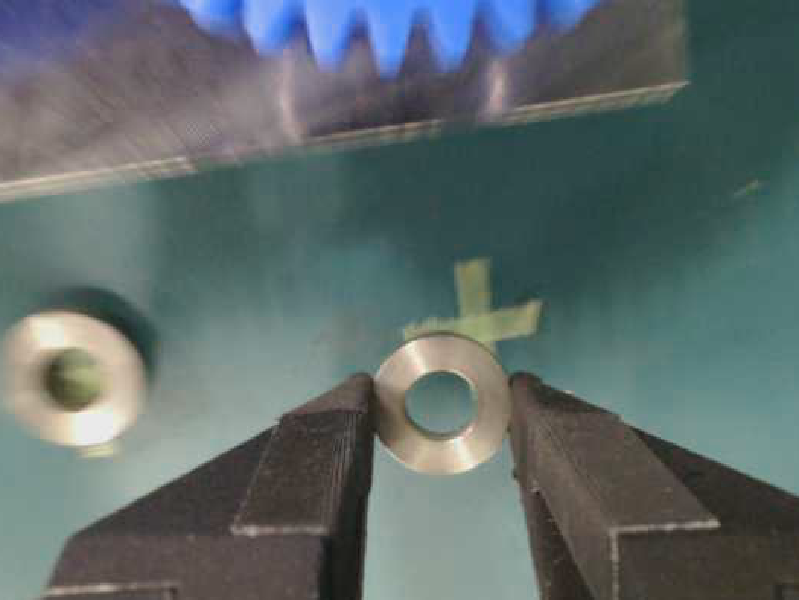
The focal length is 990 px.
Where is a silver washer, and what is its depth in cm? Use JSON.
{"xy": [429, 453], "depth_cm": 15.2}
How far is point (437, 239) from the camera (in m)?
0.170
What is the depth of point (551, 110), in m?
0.142
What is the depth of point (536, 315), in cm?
17.5
